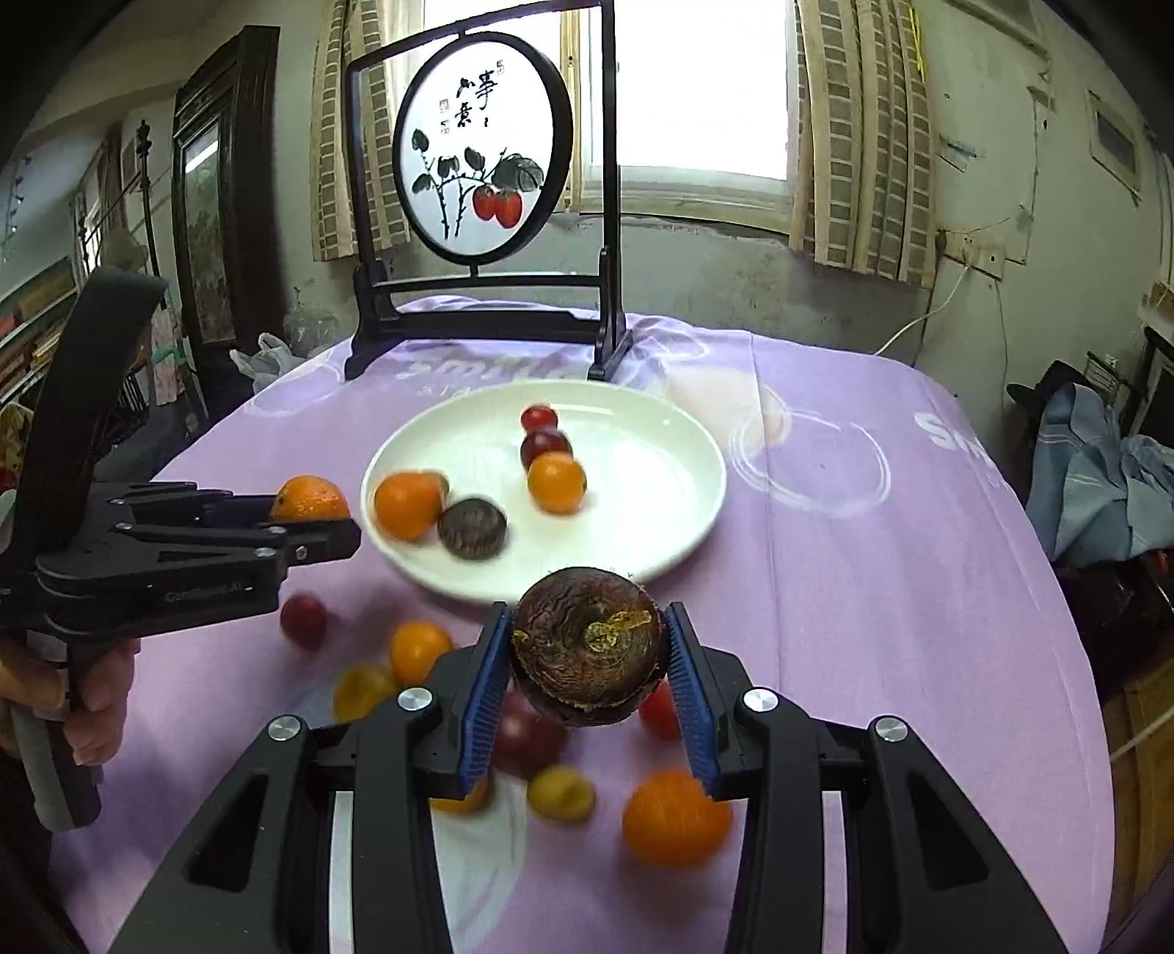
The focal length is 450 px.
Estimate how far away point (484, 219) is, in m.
0.429
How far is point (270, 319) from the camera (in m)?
1.244
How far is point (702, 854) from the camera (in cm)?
12.7
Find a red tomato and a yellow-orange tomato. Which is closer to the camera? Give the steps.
Red tomato: pixel (658, 713), depth ≈ 18.4 cm
Yellow-orange tomato: pixel (556, 478), depth ≈ 29.3 cm
Compare the depths: 18.4 < 29.3
Closer to the camera: red tomato
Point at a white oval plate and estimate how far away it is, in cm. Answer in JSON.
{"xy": [654, 468], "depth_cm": 34.3}
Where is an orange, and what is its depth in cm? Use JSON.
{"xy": [674, 826], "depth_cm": 13.3}
